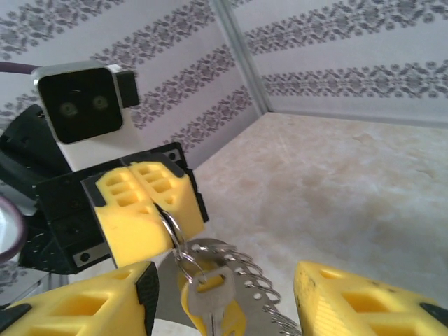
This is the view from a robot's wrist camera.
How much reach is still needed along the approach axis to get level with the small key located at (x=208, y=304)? I'd say 18 mm.
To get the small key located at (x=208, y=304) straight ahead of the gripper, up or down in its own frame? Shift down.
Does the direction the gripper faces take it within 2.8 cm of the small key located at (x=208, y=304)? no
